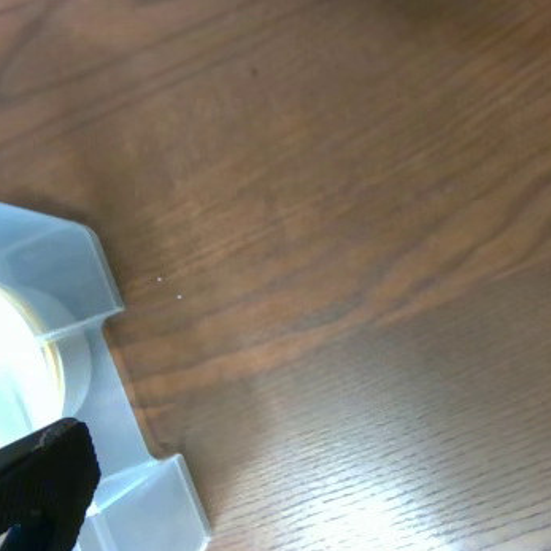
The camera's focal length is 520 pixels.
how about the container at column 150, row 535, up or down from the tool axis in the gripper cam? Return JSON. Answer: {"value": "down"}
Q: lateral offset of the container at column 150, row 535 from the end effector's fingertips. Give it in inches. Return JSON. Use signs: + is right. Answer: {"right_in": -4.9}
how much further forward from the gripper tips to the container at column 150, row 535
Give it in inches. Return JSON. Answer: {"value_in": 6.7}
